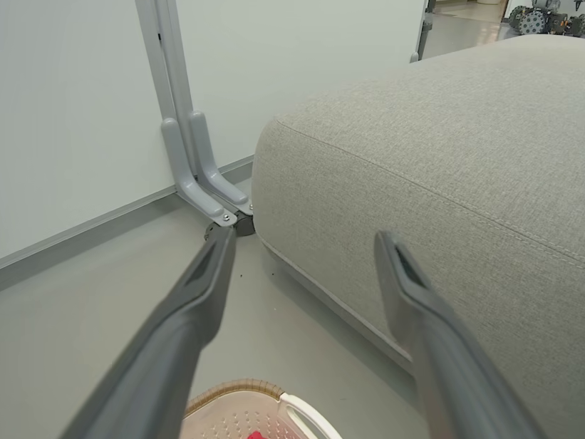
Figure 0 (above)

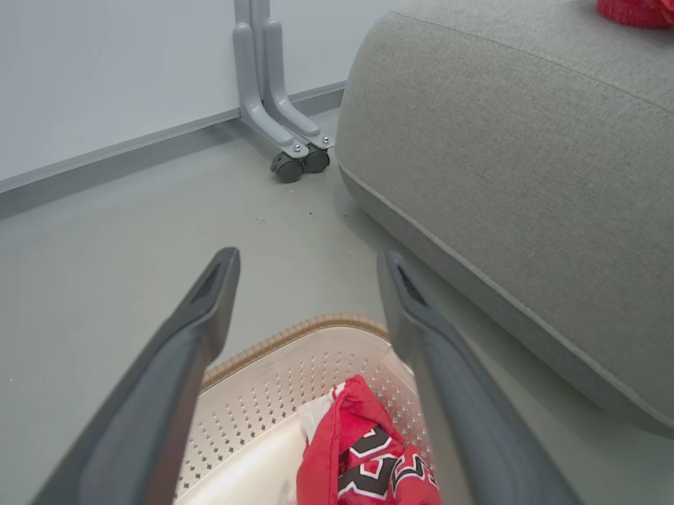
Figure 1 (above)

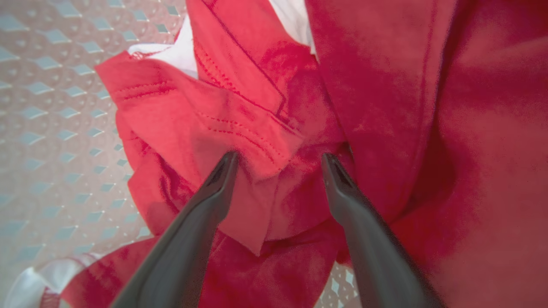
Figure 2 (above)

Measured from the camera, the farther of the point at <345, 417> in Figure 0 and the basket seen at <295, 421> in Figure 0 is the point at <345, 417> in Figure 0.
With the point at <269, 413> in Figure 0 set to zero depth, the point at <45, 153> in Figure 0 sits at 234 mm.
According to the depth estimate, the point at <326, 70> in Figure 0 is 1019 mm from the camera.
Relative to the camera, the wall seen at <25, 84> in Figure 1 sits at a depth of 421 mm.
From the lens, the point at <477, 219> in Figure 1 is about 380 mm away.
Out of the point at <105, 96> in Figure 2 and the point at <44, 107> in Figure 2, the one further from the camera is the point at <105, 96> in Figure 2.
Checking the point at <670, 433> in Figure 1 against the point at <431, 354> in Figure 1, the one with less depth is the point at <431, 354> in Figure 1.
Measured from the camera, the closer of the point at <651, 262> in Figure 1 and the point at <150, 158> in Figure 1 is the point at <651, 262> in Figure 1.
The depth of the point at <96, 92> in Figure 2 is 102 mm.
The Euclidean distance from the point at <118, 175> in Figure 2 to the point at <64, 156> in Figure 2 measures 29 mm.
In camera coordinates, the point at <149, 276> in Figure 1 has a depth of 482 mm.
